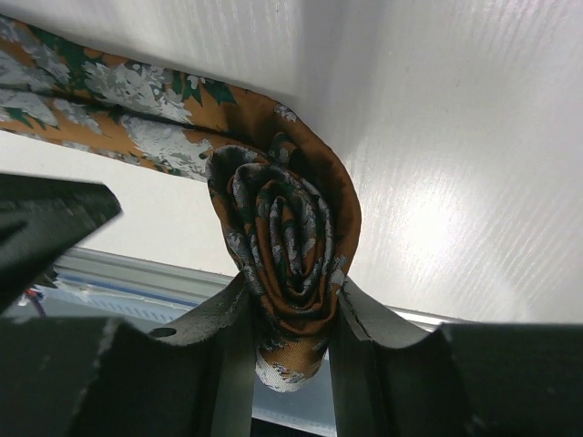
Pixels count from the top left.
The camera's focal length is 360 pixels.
[INFO] point-to-point distance the coil at (284, 241)–the surface at (68, 391): 9.5 centimeters
[INFO] viewer distance to the coil at (284, 241): 12.4 centimeters
[INFO] the surface at (149, 159) camera distance: 19.9 centimeters
[INFO] viewer distance to the surface at (145, 88): 17.3 centimeters
[INFO] farther from viewpoint the surface at (75, 259) vs the surface at (444, 135): the surface at (75, 259)
[INFO] measured depth of the surface at (68, 391): 3.1 centimeters
